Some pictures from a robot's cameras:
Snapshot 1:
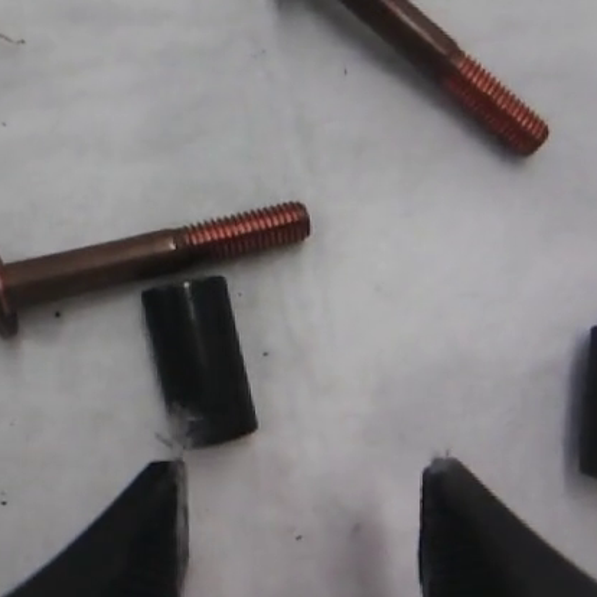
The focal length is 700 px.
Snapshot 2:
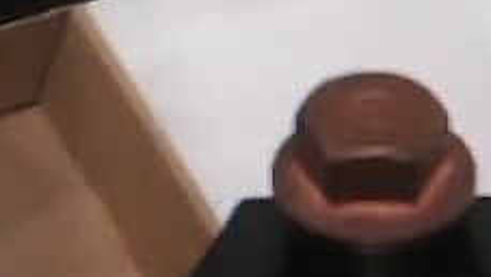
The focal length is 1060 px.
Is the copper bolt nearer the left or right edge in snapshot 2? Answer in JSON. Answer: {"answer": "right"}
